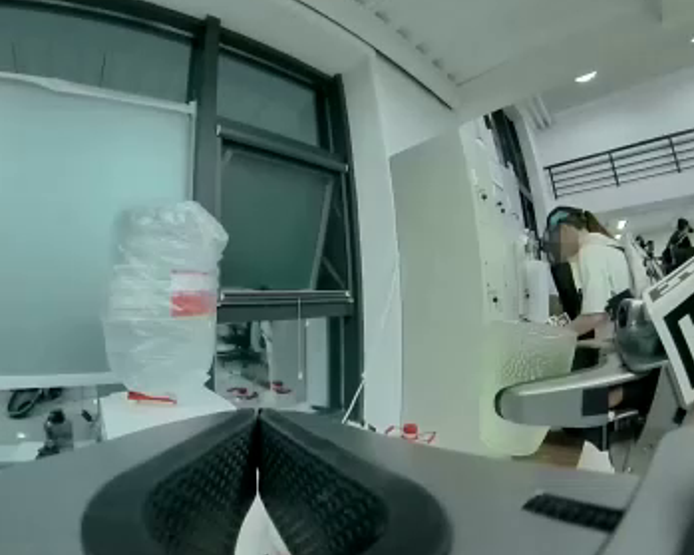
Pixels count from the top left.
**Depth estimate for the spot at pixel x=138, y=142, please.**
38.7 inches.

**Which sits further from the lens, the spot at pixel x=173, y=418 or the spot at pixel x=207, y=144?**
The spot at pixel x=207, y=144.

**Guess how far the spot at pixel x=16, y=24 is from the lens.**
21.4 inches.

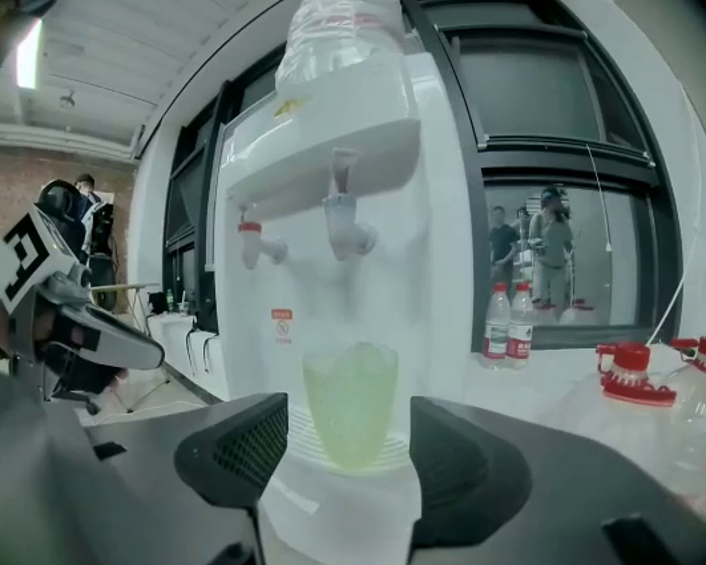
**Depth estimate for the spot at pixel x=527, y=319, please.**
16.4 inches.

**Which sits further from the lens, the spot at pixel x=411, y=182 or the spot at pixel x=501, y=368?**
The spot at pixel x=501, y=368.

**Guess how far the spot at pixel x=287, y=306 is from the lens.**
9.3 inches.

